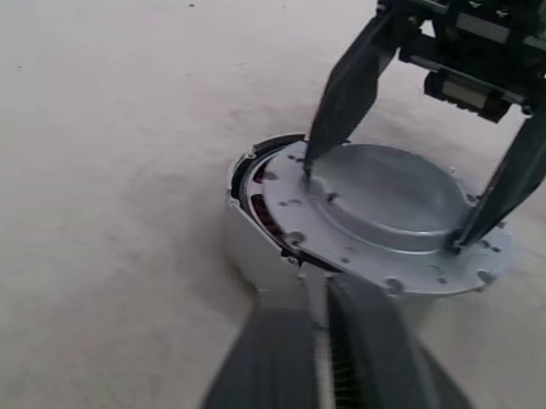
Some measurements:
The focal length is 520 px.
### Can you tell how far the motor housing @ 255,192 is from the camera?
Approximately 20.1cm.

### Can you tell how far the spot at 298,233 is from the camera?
Approximately 18.3cm.

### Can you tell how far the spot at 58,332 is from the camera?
Approximately 16.5cm.

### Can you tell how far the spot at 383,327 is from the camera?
Approximately 7.3cm.

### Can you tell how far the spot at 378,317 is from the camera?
Approximately 7.5cm.

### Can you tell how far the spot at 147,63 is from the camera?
Approximately 33.6cm.

